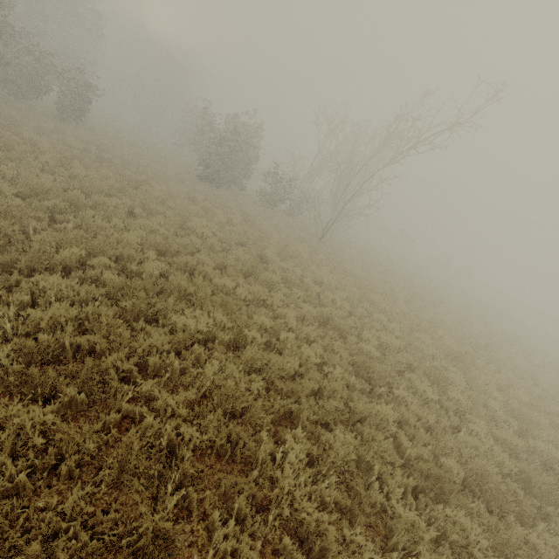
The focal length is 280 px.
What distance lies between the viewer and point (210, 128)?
85.4 feet

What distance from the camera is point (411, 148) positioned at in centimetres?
1681

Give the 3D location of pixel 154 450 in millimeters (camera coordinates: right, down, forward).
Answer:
(-1491, 2031, 3324)

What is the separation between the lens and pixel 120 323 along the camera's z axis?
4992mm

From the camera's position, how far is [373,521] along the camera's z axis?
4035 mm

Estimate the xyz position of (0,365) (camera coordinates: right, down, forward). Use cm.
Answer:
(-355, 109, 355)

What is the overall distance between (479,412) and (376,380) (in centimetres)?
278

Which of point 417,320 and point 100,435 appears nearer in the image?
point 100,435

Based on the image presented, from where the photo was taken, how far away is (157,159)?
75.3ft

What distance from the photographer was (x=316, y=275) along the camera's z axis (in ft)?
41.1

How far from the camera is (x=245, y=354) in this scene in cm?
533

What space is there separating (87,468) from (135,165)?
59.7ft

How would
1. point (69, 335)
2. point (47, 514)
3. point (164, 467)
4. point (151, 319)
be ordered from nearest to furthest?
1. point (47, 514)
2. point (164, 467)
3. point (69, 335)
4. point (151, 319)

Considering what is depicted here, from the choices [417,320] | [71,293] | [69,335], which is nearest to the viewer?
[69,335]

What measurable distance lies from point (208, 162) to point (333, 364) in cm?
1994

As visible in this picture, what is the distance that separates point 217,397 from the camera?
175 inches

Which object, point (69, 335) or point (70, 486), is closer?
point (70, 486)

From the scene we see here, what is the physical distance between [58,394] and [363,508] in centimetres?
419

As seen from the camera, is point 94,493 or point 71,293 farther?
point 71,293
